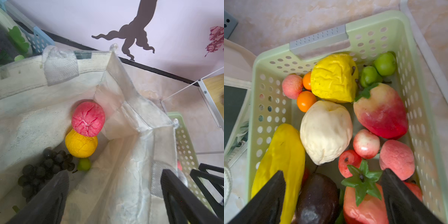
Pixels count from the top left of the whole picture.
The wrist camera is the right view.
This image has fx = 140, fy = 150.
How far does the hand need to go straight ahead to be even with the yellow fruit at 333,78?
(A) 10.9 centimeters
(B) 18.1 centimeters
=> (A) 10.9 centimeters
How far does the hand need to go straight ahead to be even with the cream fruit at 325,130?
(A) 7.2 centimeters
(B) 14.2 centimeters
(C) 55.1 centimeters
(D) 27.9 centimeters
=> (A) 7.2 centimeters
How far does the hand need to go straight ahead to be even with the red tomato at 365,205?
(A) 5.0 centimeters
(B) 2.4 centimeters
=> (B) 2.4 centimeters
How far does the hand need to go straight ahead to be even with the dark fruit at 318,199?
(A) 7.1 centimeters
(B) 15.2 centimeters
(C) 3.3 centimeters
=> (C) 3.3 centimeters
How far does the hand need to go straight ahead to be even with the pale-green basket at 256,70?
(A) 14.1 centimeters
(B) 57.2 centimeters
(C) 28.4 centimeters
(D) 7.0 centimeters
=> (A) 14.1 centimeters
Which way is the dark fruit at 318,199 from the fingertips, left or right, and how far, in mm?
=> 15 millimeters to the left.
